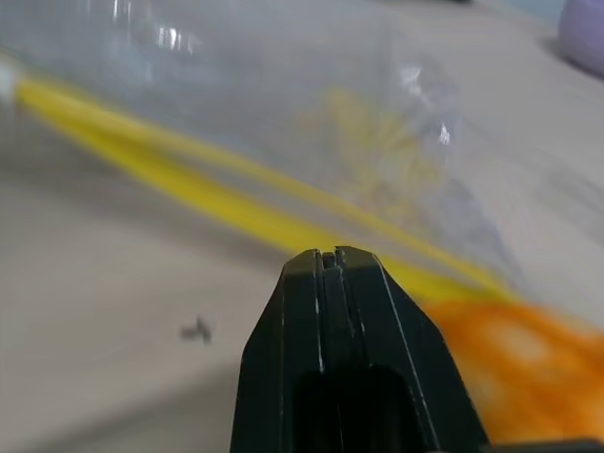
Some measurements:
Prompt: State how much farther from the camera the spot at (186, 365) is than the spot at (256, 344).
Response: about 1.5 in

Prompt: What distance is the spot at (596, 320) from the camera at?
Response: about 6.0 in

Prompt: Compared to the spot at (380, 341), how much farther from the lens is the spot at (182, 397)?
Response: about 1.5 in

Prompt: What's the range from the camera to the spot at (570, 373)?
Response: about 3.3 in

